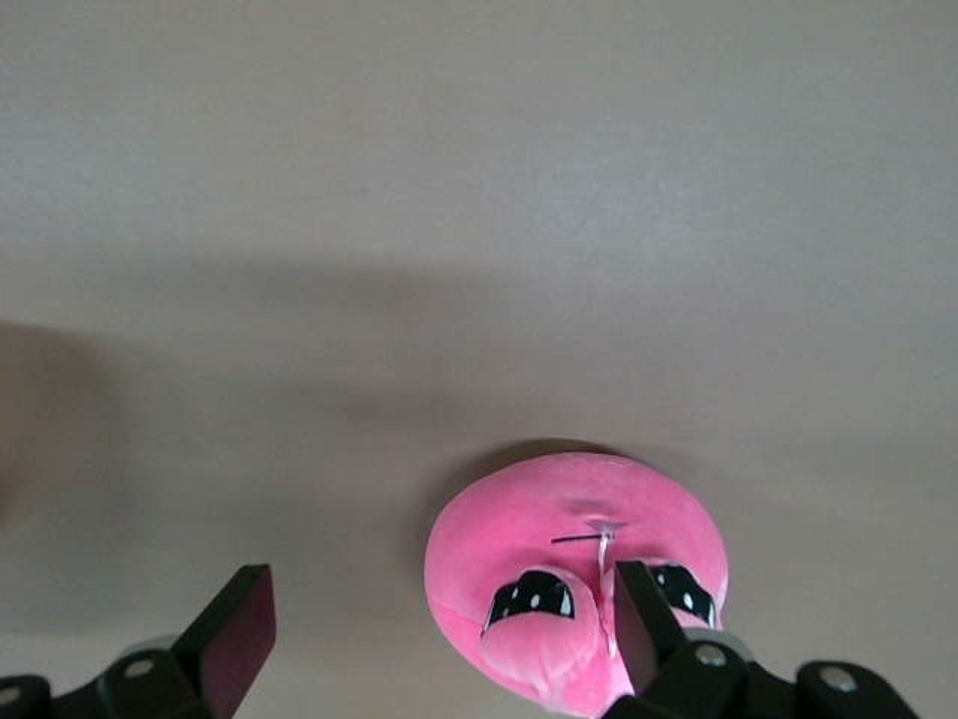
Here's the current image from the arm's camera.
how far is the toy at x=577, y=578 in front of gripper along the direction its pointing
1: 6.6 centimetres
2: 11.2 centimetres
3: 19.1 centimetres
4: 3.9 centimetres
2
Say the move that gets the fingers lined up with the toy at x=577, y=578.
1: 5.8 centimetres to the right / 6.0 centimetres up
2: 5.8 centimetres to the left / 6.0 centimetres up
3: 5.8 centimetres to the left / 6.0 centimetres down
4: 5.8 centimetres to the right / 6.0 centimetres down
4
